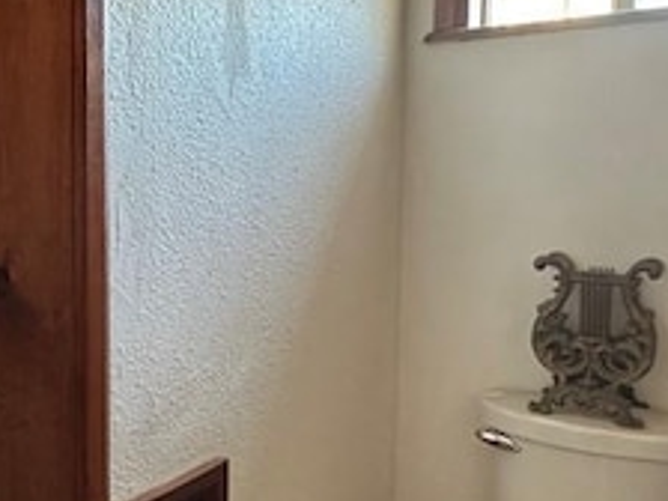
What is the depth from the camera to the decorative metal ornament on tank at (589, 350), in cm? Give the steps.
Edges: (638, 259), (636, 429)
Physical size across the view ≈ 32.0 cm
Apparent size = sqrt((638 - 636)^2 + (429 - 259)^2) = 170 px
Focal length ≈ 740 px
Distance from the camera = focal length * physical size / apparent size = 740 * 32.0 / 170 = 139.3 cm
